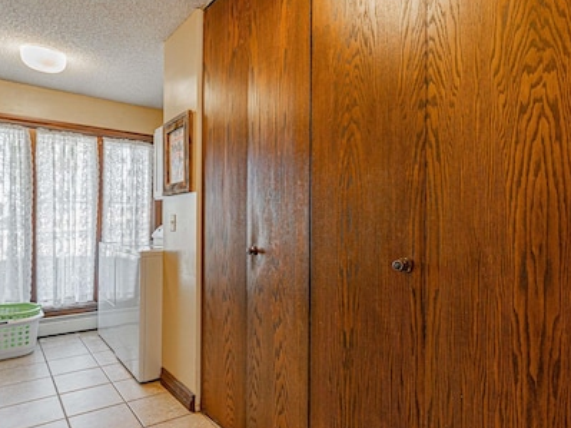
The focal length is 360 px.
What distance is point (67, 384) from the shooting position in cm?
224

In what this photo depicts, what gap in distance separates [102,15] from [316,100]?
158 centimetres

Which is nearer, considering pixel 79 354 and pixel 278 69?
pixel 278 69

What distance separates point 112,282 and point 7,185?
1.33 m

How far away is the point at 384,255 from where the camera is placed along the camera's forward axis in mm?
1128

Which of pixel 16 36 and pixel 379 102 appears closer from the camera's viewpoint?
pixel 379 102

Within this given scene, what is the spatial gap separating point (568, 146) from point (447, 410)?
692 mm

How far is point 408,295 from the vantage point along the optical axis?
107 centimetres

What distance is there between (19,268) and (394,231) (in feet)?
10.8

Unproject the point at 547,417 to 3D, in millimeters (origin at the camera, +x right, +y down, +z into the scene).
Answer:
(551, 436, 839)

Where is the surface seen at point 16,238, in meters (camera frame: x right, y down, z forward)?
(-2.40, 0.22, 2.95)

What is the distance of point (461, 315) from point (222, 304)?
1196 millimetres

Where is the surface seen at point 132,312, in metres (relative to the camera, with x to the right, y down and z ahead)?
(-1.07, 0.69, 2.39)

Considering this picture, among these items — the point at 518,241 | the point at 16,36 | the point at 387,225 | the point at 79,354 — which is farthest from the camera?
the point at 79,354

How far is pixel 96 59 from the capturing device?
2.60 meters

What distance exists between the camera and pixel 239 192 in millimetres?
1746

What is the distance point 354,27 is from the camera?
1.23m

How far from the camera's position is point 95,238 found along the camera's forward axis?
3420 millimetres

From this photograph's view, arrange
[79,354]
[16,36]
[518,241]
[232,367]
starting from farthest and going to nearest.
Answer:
1. [79,354]
2. [16,36]
3. [232,367]
4. [518,241]

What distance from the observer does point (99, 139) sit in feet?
11.3

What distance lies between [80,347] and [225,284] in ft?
6.52

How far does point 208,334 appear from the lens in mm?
1960

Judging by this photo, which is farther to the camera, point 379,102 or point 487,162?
point 379,102
